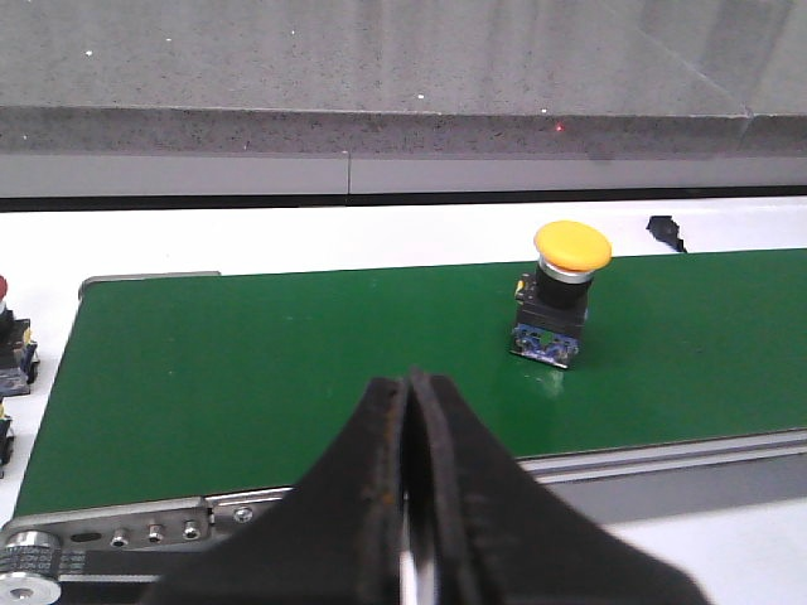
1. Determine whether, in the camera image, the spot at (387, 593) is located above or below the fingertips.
The spot at (387, 593) appears below the fingertips in the camera image.
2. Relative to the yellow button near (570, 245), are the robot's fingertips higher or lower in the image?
In the image, the robot's fingertips appear lower than the yellow button near (570, 245).
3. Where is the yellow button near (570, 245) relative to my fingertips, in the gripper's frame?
You'd move 90 millimetres to the right, 26 millimetres down and 210 millimetres forward.
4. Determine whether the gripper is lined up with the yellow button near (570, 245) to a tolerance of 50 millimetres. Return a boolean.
false
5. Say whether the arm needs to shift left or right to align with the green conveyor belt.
Should be left.
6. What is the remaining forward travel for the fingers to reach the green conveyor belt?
184 millimetres from the fingertips.
